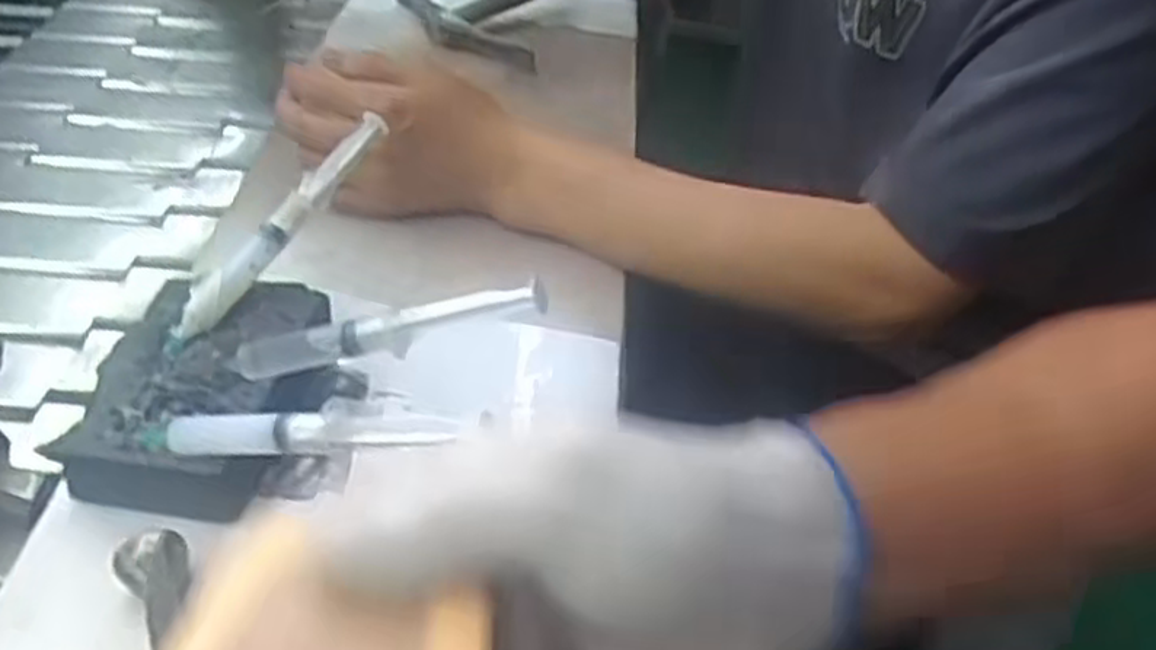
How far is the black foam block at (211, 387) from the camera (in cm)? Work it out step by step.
Edges: (38, 450), (362, 383)
True size ~ 15.8 cm
Size in the image = sqrt((362 - 38)**2 + (450 - 383)**2) = 331 px
Focal length ~ 1030 px
Depth = focal length * true size / size in the image = 1030 * 15.8 / 331 = 49.2 cm
